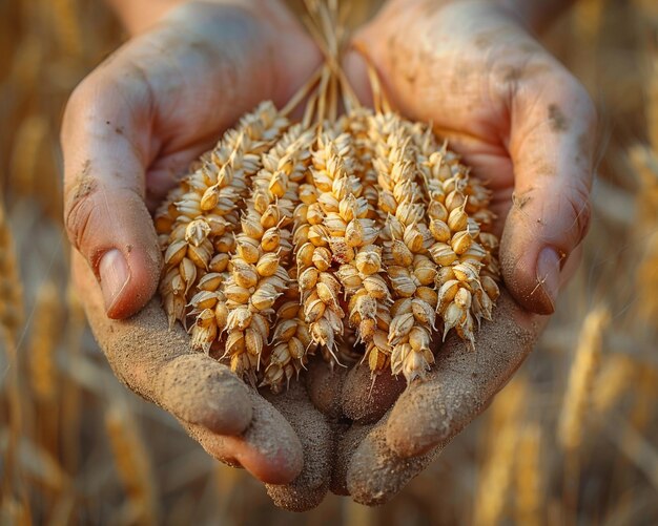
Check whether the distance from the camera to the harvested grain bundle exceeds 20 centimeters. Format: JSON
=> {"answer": true}
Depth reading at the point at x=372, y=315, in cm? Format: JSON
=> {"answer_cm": 31.0}
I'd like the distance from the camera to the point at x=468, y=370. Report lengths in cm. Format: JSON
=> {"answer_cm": 30.8}
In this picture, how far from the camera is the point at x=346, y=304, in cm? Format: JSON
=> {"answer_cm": 32.2}
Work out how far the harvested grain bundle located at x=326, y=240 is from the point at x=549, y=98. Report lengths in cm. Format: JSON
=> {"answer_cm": 9.2}
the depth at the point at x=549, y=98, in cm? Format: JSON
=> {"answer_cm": 35.2}
